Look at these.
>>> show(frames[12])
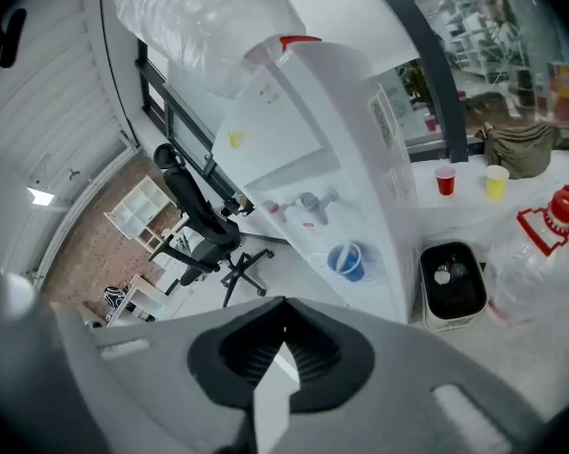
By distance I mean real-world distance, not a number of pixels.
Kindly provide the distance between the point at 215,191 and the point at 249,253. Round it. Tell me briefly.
I'd say 128 cm.
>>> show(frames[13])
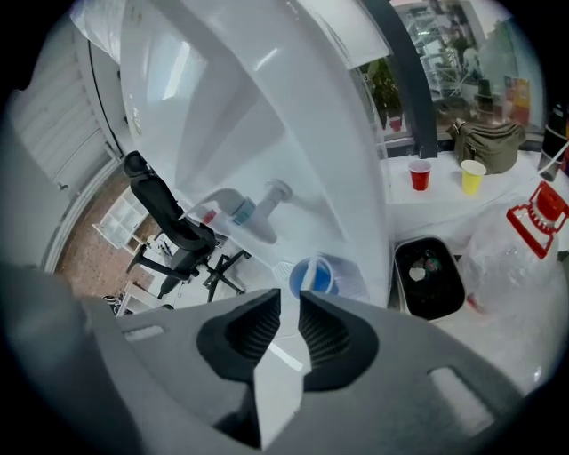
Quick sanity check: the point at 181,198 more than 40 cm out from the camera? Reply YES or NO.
NO
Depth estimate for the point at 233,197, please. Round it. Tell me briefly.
That's 10 cm.
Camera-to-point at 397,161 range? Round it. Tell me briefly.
I'd say 42 cm.
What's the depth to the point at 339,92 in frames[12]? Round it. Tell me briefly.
The depth is 11 cm.
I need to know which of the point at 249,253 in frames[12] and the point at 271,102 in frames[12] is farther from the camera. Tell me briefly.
The point at 249,253 in frames[12].
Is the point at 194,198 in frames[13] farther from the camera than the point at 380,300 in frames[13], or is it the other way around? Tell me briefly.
The point at 194,198 in frames[13] lies farther out.
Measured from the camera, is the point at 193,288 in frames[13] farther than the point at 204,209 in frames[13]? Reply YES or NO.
YES
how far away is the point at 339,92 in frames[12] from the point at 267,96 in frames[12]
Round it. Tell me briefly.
Estimated: 7 cm.
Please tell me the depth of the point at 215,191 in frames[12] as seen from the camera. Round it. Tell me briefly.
Depth: 232 cm.
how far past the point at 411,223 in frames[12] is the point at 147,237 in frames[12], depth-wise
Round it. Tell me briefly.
My estimate is 207 cm.
